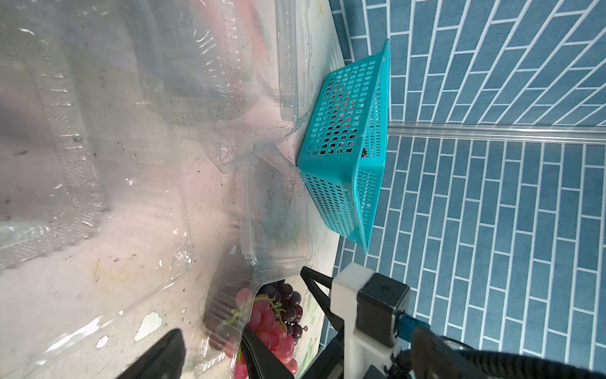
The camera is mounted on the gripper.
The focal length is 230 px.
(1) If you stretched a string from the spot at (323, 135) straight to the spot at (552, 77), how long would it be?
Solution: approximately 20.4 inches
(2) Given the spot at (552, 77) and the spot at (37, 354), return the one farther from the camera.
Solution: the spot at (552, 77)
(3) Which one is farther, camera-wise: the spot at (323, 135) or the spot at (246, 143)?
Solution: the spot at (323, 135)
